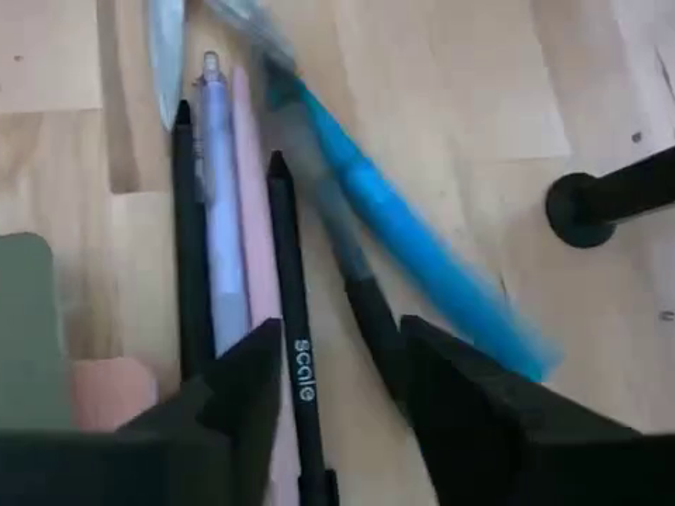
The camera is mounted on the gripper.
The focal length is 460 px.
Q1. Suppose you drive the end effector forward by 98 mm. Would you still come up short of the lavender pen at column 224, row 219?
A1. no

Q2. What horizontal-and-vertical displacement aligns the gripper with the lavender pen at column 224, row 219 (millimetres)? Roughly is fine.
A2. 33 mm to the left and 16 mm up

